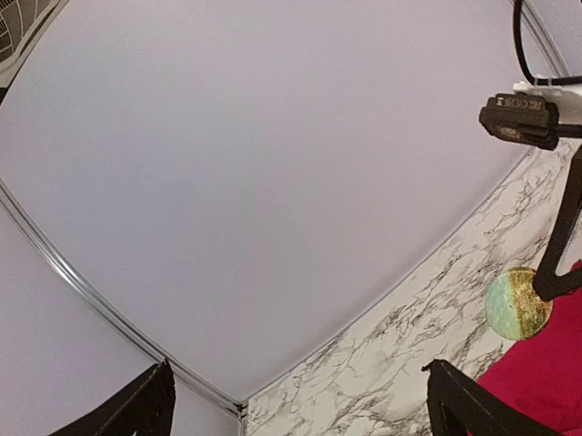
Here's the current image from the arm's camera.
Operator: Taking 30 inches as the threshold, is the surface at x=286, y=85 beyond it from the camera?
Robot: No.
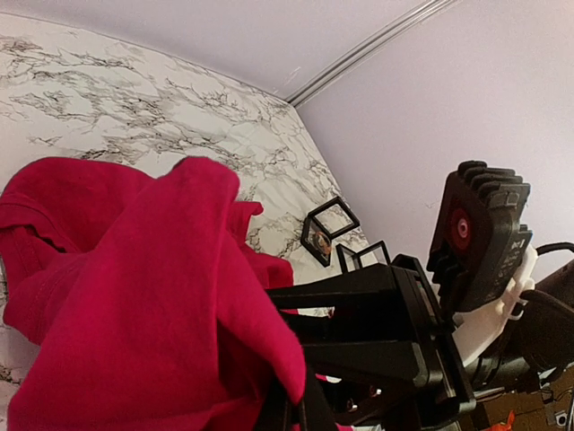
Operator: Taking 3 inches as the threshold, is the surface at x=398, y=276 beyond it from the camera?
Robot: Yes.
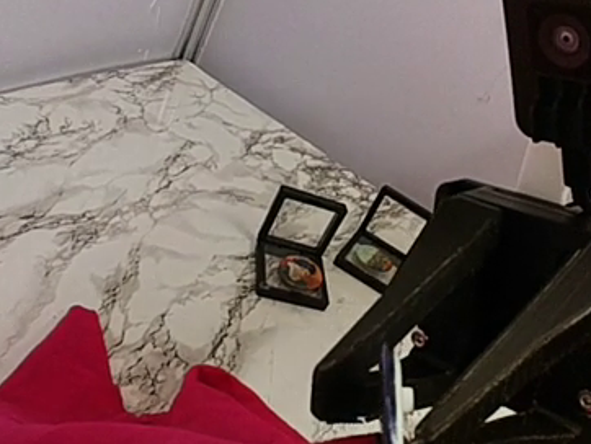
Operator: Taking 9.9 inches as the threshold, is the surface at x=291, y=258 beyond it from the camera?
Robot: Yes.
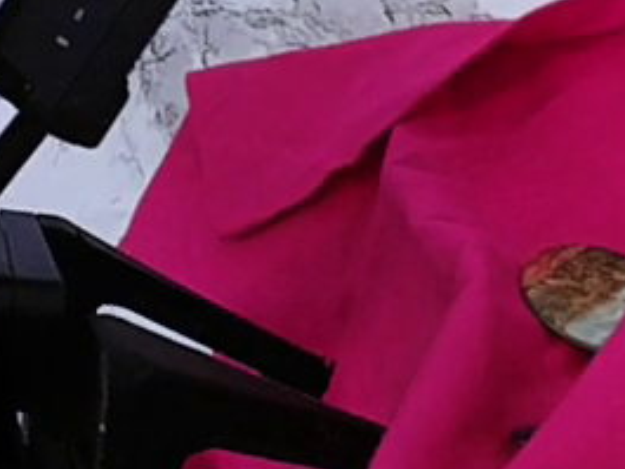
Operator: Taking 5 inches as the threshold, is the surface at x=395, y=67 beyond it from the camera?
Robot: Yes.
